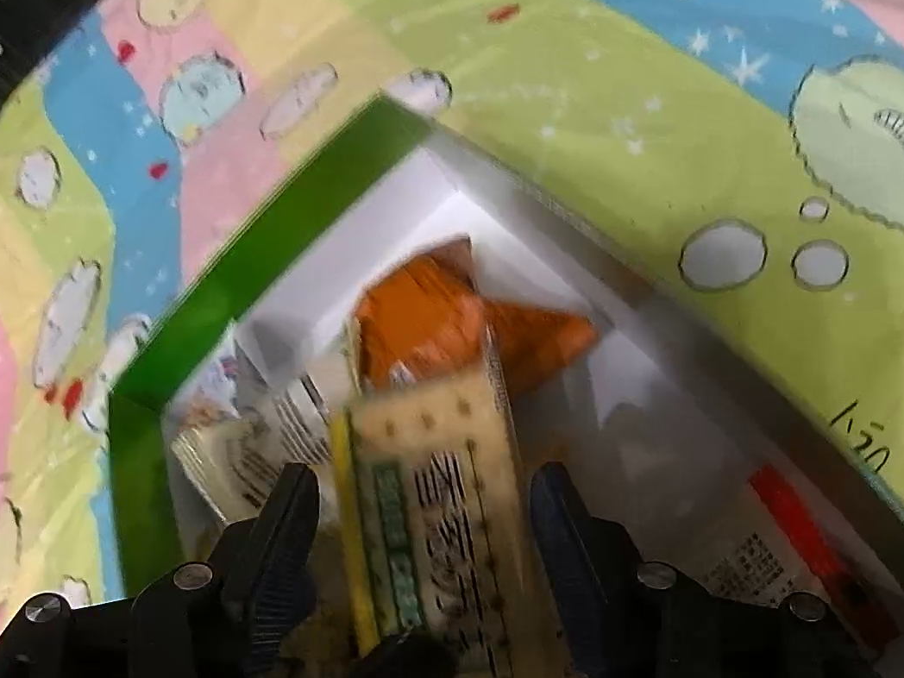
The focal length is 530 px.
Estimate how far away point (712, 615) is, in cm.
6.3
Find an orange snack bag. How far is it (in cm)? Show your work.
Pixel: (423, 317)
Edge pixels: (354, 313), (590, 323)
Size in pixels = sqrt((590 - 354)**2 + (323 - 313)**2) = 236 px
Actual size ~ 7.7 cm
Distance = focal length * actual size / size in pixels = 530 * 7.7 / 236 = 17.3 cm
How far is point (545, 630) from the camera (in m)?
0.107
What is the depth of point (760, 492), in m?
0.124
